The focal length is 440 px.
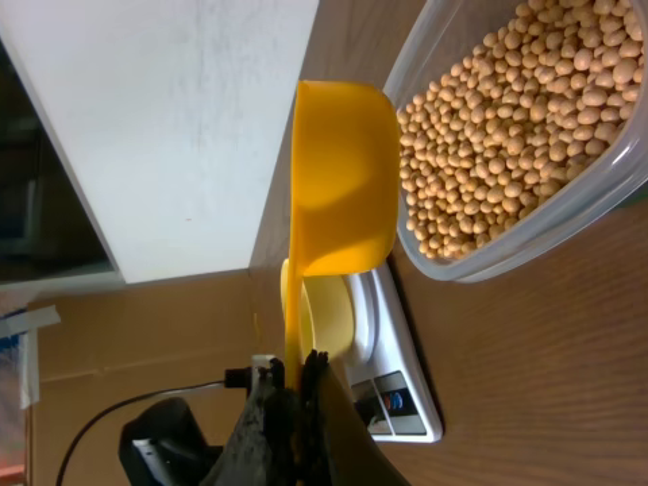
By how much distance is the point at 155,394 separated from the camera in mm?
1089

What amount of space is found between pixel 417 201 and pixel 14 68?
0.54 metres

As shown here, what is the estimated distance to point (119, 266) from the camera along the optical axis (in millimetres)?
1076

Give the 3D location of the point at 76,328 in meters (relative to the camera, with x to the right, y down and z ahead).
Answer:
(-0.651, 0.226, 1.094)

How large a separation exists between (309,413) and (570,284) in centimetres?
20.9

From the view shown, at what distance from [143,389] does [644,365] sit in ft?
3.64

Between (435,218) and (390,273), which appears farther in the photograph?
(390,273)

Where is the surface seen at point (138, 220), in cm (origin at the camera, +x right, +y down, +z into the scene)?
(-39.1, -4.7, 89.0)

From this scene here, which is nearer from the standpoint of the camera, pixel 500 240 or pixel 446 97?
pixel 500 240

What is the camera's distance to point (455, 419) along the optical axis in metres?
0.36

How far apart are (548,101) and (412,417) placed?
0.29m

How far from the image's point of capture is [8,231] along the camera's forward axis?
1.13 metres

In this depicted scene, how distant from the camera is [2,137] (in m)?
1.21

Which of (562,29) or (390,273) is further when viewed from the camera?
(390,273)

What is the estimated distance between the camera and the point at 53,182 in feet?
3.97

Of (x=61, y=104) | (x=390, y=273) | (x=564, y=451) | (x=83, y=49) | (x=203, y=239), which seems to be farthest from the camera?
(x=203, y=239)

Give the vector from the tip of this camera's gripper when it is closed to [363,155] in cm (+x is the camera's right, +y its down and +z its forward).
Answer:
(1.8, -5.4, 0.5)

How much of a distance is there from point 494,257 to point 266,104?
546mm

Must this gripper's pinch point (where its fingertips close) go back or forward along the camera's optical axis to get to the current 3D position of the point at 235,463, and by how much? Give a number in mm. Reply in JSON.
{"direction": "back", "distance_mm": 33}

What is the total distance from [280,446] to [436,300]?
1.017 ft

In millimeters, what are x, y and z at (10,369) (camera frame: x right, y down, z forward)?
(-787, 317, 1025)

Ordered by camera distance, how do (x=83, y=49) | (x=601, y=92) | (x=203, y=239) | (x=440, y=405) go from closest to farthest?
1. (x=601, y=92)
2. (x=440, y=405)
3. (x=83, y=49)
4. (x=203, y=239)

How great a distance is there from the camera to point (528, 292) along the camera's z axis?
0.27 meters

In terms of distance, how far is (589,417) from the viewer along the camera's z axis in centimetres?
24.0

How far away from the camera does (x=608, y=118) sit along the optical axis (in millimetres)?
168

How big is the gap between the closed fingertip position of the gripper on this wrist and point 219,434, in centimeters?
112.8

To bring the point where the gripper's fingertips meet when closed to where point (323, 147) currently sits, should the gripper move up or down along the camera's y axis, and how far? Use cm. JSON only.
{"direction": "up", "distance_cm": 5.5}
